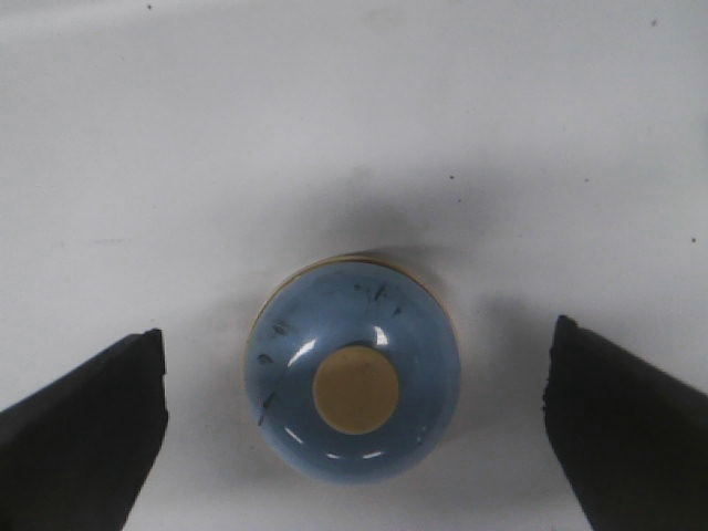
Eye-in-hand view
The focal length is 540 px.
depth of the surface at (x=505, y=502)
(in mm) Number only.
167

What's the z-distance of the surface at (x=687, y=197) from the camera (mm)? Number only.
174

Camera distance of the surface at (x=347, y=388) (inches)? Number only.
5.1

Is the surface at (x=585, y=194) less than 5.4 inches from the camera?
No

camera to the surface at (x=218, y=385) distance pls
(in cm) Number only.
17.0

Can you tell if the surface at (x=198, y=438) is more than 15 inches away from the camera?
No

